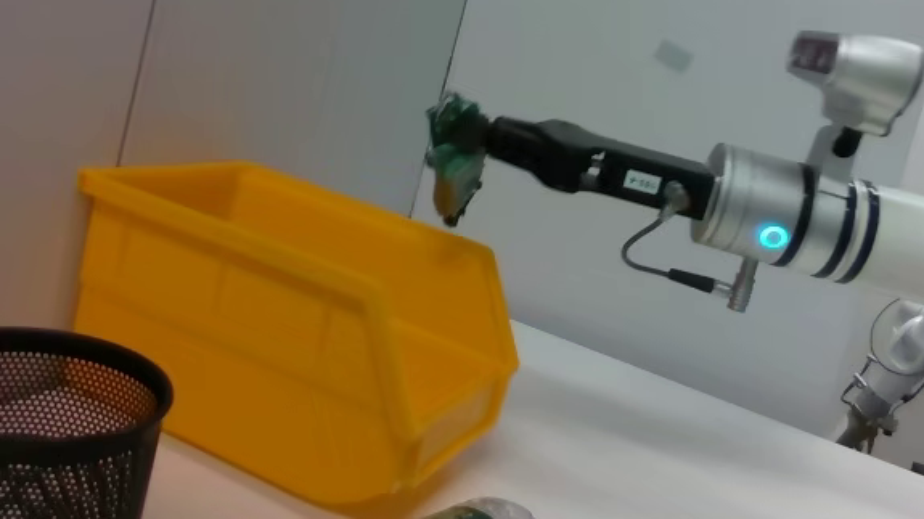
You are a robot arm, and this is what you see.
Query: 5 inches of clearance, enough for the yellow trash can?
a: Yes
b: No
Result: b: No
Query: Please report the distance between the lens and the yellow trash can.
a: 38.4 inches
b: 18.3 inches
c: 26.5 inches
d: 12.7 inches
Result: b: 18.3 inches
